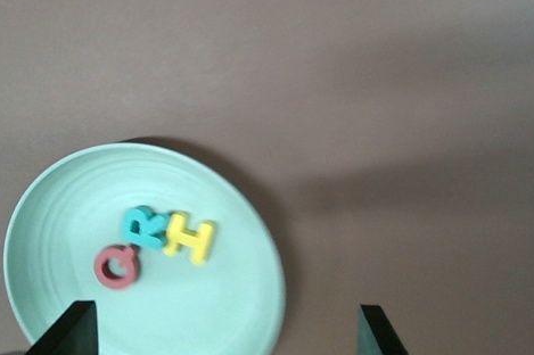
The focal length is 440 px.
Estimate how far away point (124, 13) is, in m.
0.292
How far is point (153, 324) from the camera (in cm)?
33.0
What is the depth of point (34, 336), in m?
0.323
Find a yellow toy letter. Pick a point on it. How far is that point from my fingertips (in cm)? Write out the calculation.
Where the fingertips would meet: pixel (228, 326), depth ≈ 16.4 cm
Yellow toy letter: pixel (180, 237), depth ≈ 30.7 cm
Ahead = object depth - fingertip depth = 30.7 - 16.4 = 14.3 cm
Right of the fingertips ≈ -4.2 cm
Down from the fingertips ≈ -0.8 cm
Total distance = √(ahead² + right² + down²) = √(14.3² + (-4.2)² + (-0.8)²) = 14.9 cm
